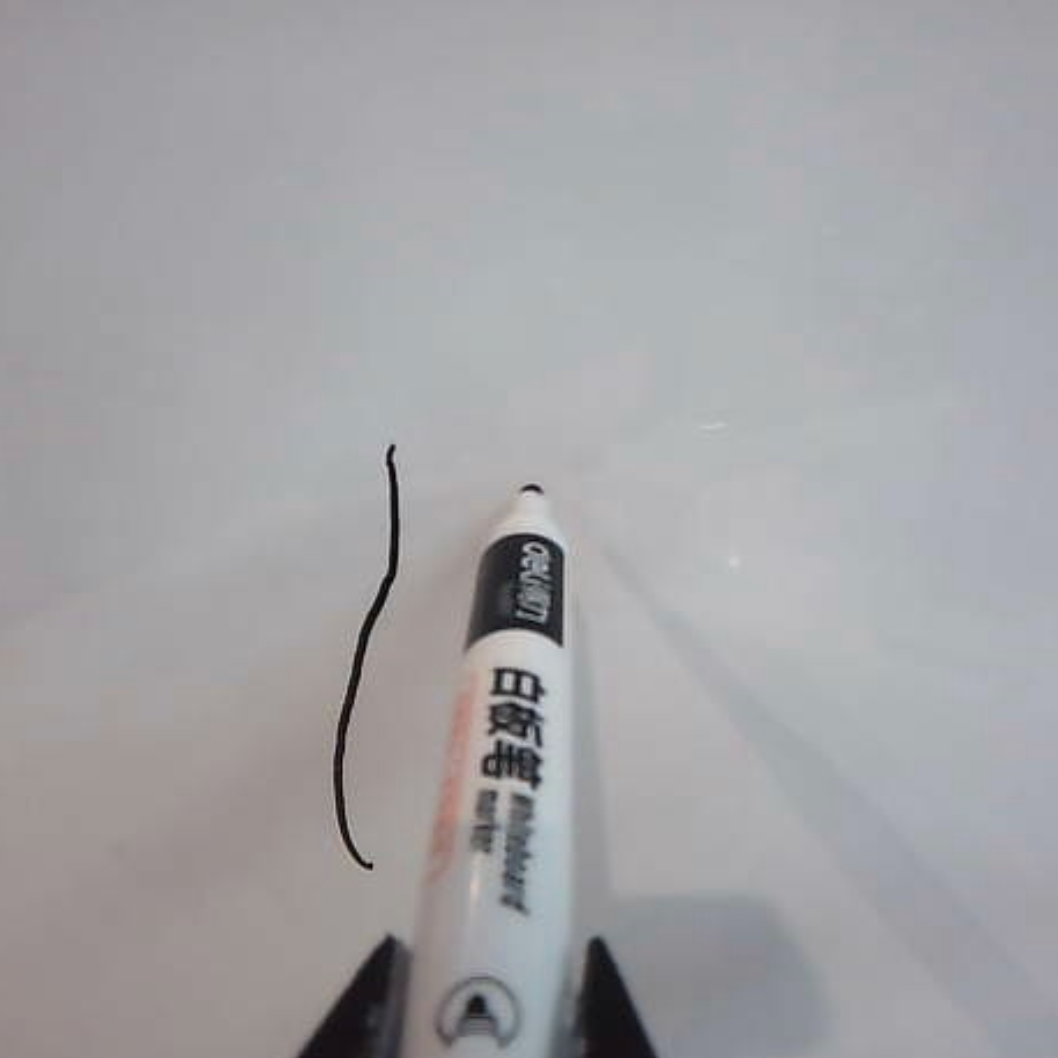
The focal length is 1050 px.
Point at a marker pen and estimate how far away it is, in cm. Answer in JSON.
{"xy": [501, 790], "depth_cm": 11.2}
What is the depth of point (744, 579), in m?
0.189
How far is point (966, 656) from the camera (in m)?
0.175
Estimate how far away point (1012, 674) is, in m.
0.173
